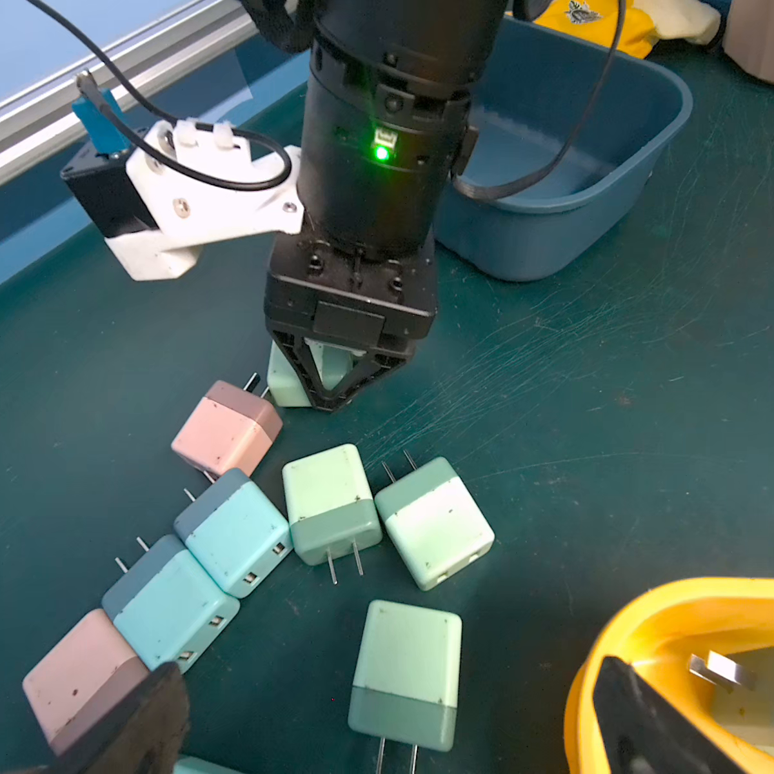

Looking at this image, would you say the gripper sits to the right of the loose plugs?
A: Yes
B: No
A
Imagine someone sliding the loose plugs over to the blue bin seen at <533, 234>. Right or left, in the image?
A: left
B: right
B
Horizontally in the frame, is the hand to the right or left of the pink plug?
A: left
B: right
B
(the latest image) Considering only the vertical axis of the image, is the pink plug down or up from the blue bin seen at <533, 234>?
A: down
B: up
A
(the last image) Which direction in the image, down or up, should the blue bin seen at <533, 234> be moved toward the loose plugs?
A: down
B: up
A
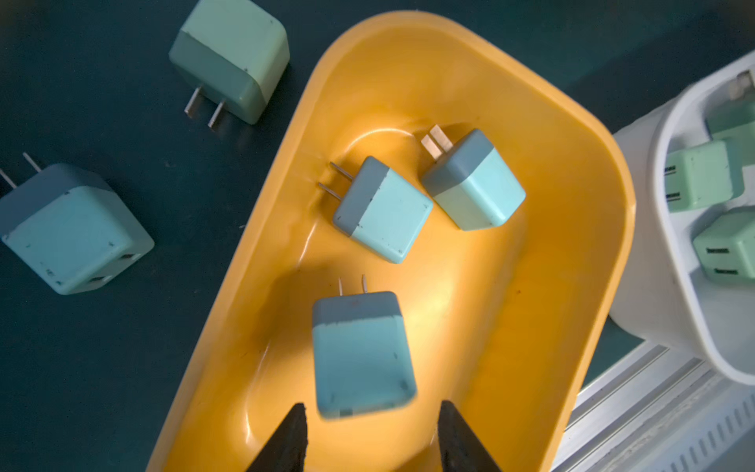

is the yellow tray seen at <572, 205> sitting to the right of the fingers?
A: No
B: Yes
B
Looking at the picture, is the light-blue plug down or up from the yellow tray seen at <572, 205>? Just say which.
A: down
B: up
A
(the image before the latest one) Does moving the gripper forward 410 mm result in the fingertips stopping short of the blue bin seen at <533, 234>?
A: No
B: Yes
A
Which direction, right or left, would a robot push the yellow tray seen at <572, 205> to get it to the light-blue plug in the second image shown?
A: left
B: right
A
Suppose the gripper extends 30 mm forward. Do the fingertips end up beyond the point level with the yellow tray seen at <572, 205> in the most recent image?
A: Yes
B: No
B
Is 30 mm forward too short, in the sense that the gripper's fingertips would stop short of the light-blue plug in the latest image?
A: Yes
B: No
B
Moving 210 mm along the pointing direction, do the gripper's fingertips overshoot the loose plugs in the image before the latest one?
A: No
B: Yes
B
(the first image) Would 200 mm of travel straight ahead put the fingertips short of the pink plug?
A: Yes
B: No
B
